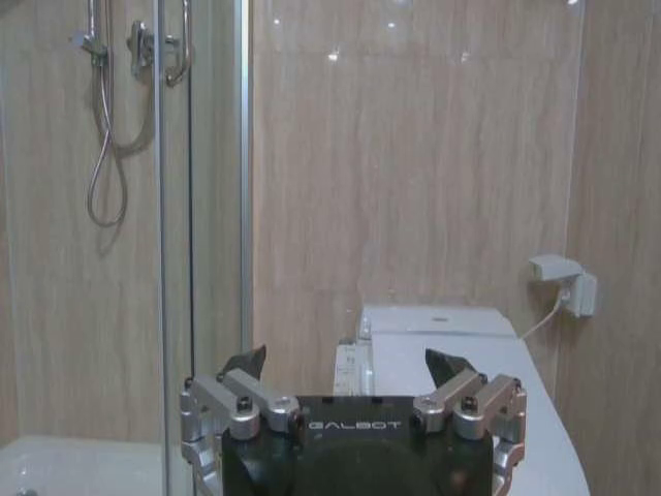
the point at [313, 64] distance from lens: 102.4 cm
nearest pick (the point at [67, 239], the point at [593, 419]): The point at [593, 419]
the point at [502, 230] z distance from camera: 100.4 cm
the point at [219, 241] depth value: 86.3 cm
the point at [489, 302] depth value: 100.3 cm
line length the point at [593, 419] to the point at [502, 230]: 45.4 cm
